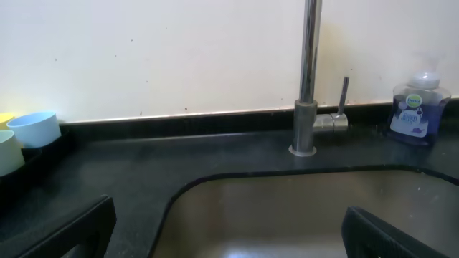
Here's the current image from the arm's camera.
### The metal faucet at column 308, row 72 — depth? Answer in centimeters. Answer in a sentence.
The distance between the lens and the metal faucet at column 308, row 72 is 36.4 centimeters.

### distance left right from fingers to the metal faucet at column 308, row 72? Answer in centimeters. Answer in a sentence.
The off-center distance of the metal faucet at column 308, row 72 from the gripper centerline is 11.9 centimeters right.

### side-to-side offset of the soap bottle at column 419, row 107 from fingertips
Answer in centimeters. Answer in a sentence.
Centering the tool tip on the soap bottle at column 419, row 107 calls for a sideways translation of 31.9 centimeters right.

